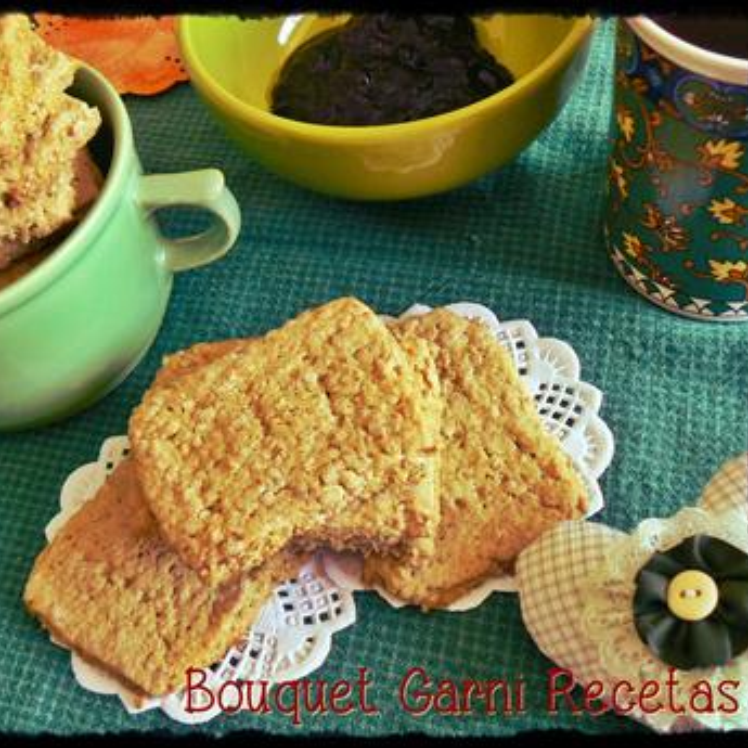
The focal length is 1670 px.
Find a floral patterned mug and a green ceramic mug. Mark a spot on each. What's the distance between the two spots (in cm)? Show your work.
Floral patterned mug: at (681, 174), depth ~ 48.1 cm
Green ceramic mug: at (42, 306), depth ~ 49.0 cm
Difference in the image plane ~ 18.9 cm
Depth difference = 49.0 - 48.1 = 0.9 cm
Total distance = sqrt(difference in the image plane**2 + depth difference**2) = sqrt(18.9**2 + 0.9**2) = 18.9 cm
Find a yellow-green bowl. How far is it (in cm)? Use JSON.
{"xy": [382, 148], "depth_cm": 51.0}
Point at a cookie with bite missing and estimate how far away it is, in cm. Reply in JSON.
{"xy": [291, 445], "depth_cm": 47.2}
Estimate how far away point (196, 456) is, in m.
0.478
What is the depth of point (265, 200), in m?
0.584
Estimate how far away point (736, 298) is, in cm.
50.8
